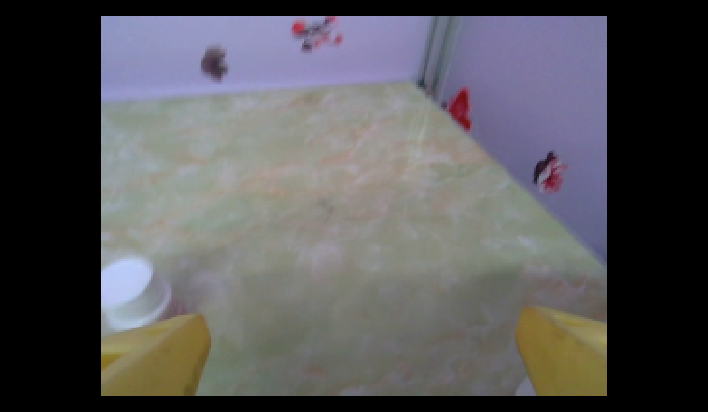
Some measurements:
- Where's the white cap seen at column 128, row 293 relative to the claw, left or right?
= left
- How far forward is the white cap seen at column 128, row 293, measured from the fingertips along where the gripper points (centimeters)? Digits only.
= 4
